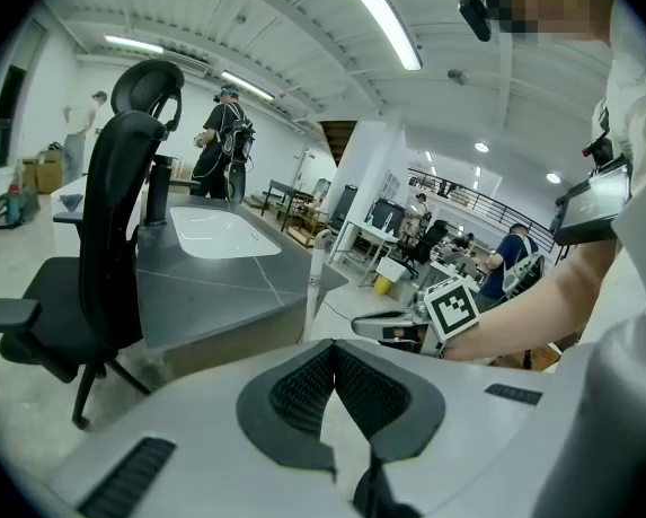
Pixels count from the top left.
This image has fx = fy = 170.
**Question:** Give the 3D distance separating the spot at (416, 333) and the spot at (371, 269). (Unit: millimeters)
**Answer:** roughly 2142 millimeters

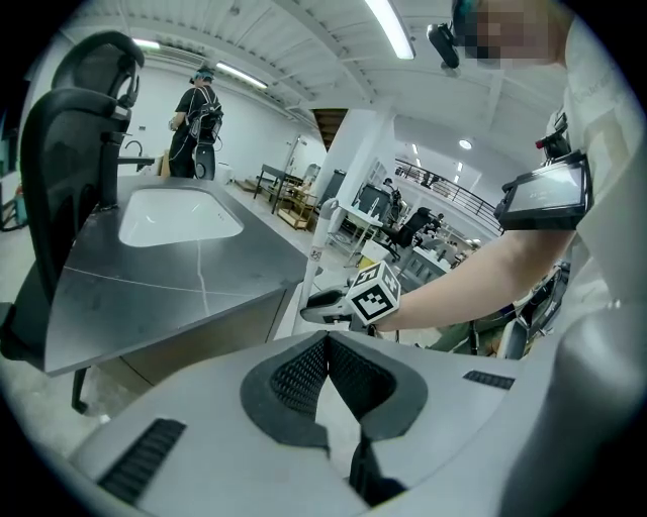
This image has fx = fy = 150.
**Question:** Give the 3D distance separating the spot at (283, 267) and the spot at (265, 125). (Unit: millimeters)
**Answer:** roughly 5190 millimeters

